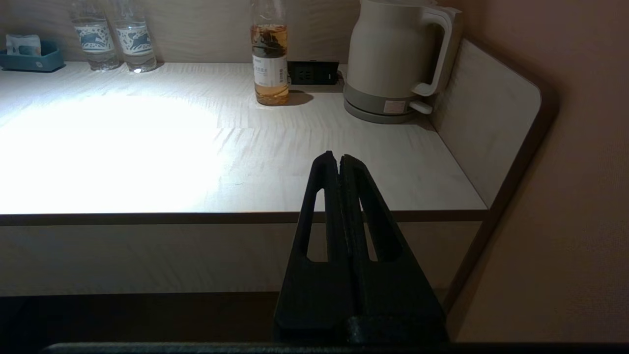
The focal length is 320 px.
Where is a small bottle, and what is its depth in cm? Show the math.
Pixel: (129, 22)
Opposite edges: (118, 38), (148, 31)
Size in pixels = sqrt((148 - 118)^2 + (38 - 31)^2) = 31 px
Real size: about 6.3 cm
Distance from the camera = focal length * real size / size in pixels = 320 * 6.3 / 31 = 65.0 cm
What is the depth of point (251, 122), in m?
0.55
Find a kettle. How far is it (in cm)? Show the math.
Pixel: (391, 47)
Opposite edges: (349, 53), (451, 68)
Size in pixels = sqrt((451 - 349)^2 + (68 - 53)^2) = 103 px
Real size: about 16.7 cm
Distance from the camera = focal length * real size / size in pixels = 320 * 16.7 / 103 = 51.9 cm
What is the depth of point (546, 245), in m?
0.35
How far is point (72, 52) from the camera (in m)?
0.74
